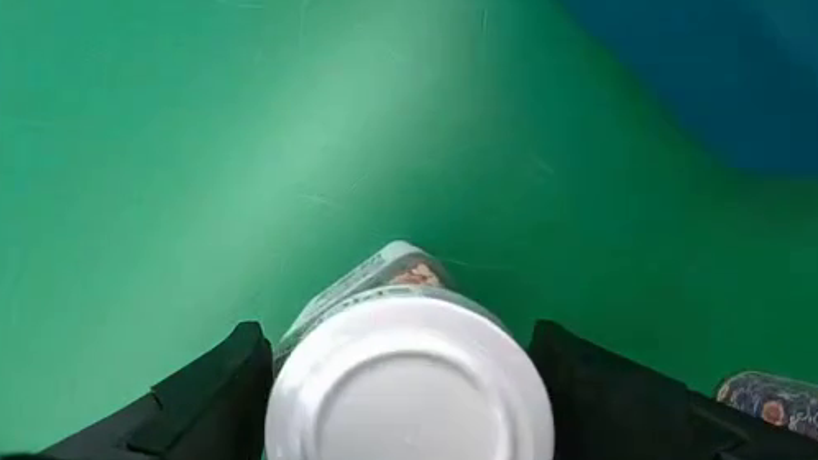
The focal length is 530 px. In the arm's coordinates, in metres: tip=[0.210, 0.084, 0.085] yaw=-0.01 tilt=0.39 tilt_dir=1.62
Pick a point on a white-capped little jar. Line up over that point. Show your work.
White-capped little jar: at (409, 431)
Going straight down, the gripper lands at: (397, 350)
Error right in the image ≈ 0.000 m
Error up in the image ≈ -0.010 m
Image right, in the arm's axes = (cos(yaw), sin(yaw)) = (cos(-0.01), sin(-0.01)) = (1.000, -0.010)
Image up, in the arm's axes = (-sin(yaw), cos(yaw)) = (0.010, 1.000)
Move = error right * image right + error up * image up = 0.000 * (1.000, -0.010) + (-0.010) * (0.010, 1.000) = (0.000, -0.010) m
Goal = tip + move = (0.210, 0.084) + (0.000, -0.010) = (0.210, 0.074) m
Distance to move = sqrt(0.000^2 + (-0.010)^2) = 0.010 m
Lined up to begin with (within 0.02 m)? 0.010 < 0.02, so yes
